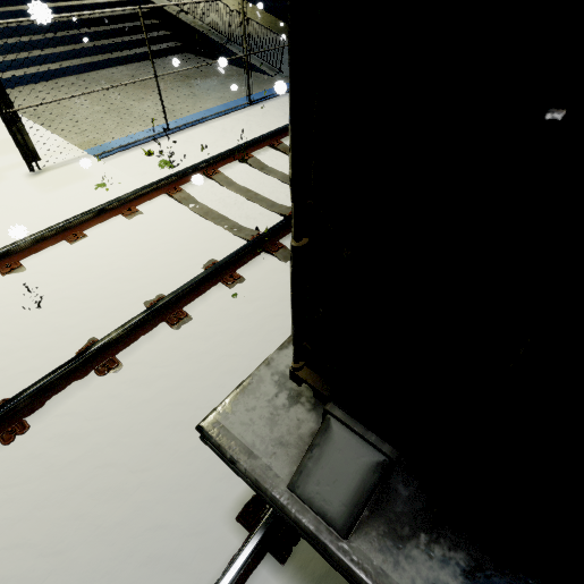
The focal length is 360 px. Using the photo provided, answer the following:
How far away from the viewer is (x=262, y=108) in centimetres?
798

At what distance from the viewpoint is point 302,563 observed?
2464mm

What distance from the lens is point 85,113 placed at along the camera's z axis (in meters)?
8.13

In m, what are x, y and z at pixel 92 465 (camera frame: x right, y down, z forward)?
(-1.51, 1.31, 2.92)

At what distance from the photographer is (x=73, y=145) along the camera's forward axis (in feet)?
22.2

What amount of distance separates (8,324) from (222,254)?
2.27 metres

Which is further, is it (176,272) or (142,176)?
(142,176)

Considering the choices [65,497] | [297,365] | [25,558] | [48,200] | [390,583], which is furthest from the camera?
[48,200]

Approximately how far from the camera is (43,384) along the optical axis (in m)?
3.22

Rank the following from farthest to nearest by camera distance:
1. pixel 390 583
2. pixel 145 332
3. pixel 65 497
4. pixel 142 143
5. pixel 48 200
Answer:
pixel 142 143, pixel 48 200, pixel 145 332, pixel 65 497, pixel 390 583

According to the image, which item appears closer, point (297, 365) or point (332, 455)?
point (332, 455)

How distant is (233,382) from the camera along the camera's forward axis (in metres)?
3.39

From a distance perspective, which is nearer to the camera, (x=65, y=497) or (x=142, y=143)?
(x=65, y=497)

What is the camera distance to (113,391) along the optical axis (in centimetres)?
334

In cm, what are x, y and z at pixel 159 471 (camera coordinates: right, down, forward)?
(-99, 135, 288)

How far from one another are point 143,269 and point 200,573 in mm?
3106

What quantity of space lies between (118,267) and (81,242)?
782 mm

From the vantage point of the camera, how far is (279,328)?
3.80 m

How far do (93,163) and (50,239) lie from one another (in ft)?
7.16

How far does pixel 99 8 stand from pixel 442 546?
1545cm

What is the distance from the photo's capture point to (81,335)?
12.4 feet

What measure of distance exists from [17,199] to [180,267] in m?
3.06

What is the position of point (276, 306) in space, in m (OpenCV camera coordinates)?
(-0.17, 0.15, 4.01)
